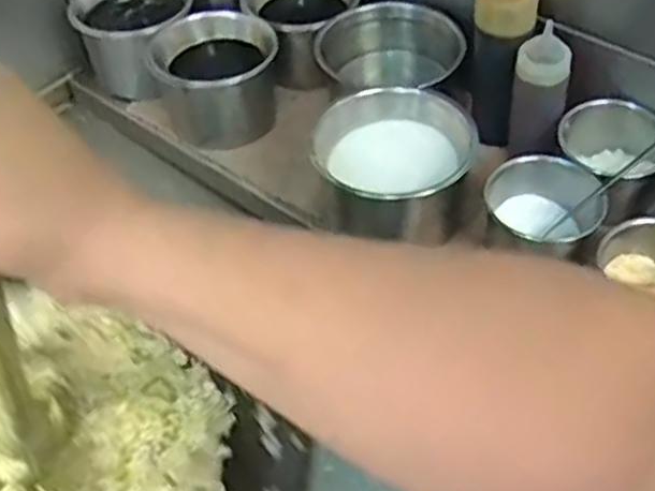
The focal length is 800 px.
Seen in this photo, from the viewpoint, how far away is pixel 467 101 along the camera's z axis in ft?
3.253

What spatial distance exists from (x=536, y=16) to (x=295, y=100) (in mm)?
332

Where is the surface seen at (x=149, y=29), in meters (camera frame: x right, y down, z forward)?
(-0.214, -0.263, 0.978)

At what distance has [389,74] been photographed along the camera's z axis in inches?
39.38

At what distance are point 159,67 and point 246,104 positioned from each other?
11.9cm

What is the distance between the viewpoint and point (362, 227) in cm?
84.0

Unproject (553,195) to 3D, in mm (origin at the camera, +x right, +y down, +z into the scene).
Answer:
(241, -53, 831)

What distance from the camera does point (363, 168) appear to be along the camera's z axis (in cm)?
82.5

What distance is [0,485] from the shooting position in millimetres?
553

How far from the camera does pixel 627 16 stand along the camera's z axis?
35.86 inches

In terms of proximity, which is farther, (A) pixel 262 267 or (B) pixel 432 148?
(B) pixel 432 148

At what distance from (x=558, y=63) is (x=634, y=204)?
0.546 feet

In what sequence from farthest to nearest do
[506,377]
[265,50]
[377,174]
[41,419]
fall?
[265,50], [377,174], [41,419], [506,377]

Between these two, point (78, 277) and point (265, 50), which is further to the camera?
point (265, 50)

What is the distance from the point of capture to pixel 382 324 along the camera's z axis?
29.7cm

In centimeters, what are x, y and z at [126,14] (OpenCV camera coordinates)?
(-25.4, -29.4, 102.7)

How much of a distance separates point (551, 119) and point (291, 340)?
640mm

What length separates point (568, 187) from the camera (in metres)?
0.814

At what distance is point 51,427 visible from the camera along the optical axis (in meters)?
0.584

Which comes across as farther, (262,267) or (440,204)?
(440,204)

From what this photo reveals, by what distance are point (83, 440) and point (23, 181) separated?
376mm

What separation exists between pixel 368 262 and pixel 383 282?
0.035ft

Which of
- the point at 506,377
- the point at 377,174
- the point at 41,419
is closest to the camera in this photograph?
the point at 506,377
